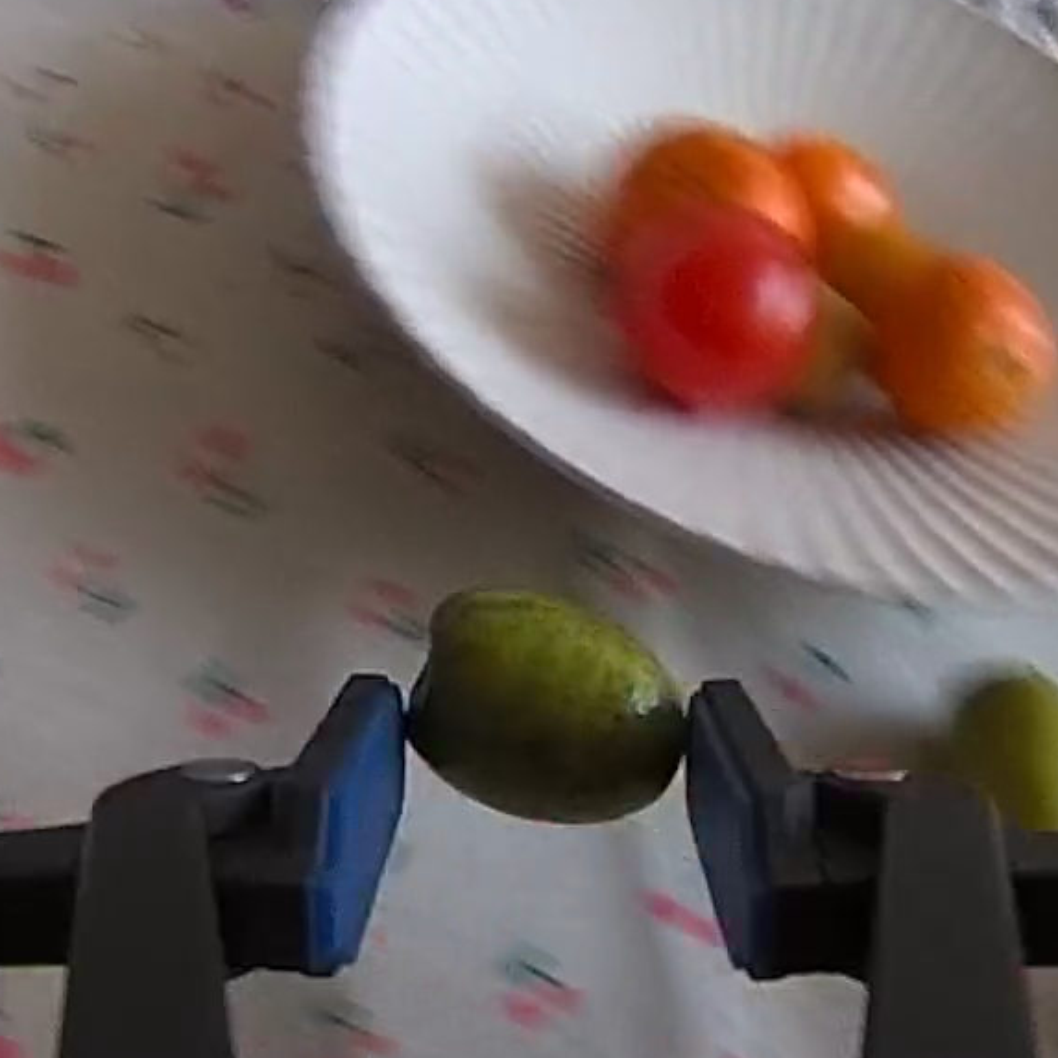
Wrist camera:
Q1. left or right: which way does the ribbed white bowl located at (497, 65) go to reach the orange located at (959, 349)?
A1. Right

Q2. If the green fruit located at (540, 708) were slid to the red tomato located at (713, 290), which way would it move in the image, down or up?
A2. Up

Q3. To be placed on the ribbed white bowl located at (497, 65), does the orange located at (959, 349) have to go down or up in the frame?
A3. Up

